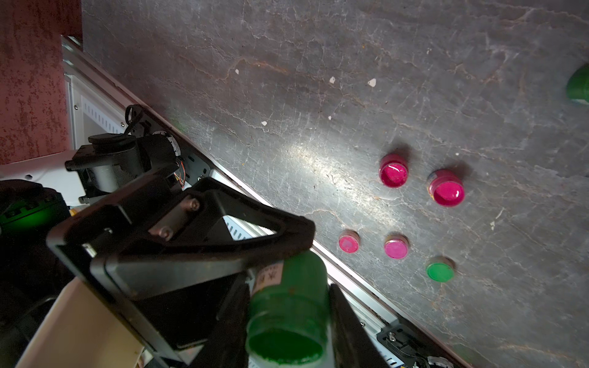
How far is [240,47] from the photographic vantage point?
29.3 cm

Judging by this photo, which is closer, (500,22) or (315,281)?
(315,281)

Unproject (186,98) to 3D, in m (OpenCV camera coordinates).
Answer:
(-0.181, -0.132, 0.359)

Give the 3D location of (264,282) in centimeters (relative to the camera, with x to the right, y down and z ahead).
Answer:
(-1.0, 3.8, 8.1)

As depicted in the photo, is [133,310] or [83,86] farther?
[83,86]

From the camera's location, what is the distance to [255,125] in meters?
0.328

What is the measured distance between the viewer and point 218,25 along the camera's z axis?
0.294 metres

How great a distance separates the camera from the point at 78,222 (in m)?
0.086

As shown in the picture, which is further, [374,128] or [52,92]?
[52,92]

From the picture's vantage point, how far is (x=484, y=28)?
0.198 meters

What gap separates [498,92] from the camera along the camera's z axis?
0.210 meters

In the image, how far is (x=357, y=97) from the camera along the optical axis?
0.260m

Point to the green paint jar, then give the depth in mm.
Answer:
(286, 316), 72 mm

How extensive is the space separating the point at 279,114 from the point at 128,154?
223mm

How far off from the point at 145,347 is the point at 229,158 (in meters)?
0.286

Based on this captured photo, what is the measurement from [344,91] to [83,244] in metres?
0.269

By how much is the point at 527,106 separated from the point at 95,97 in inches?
27.94

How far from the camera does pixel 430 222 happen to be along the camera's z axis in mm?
280
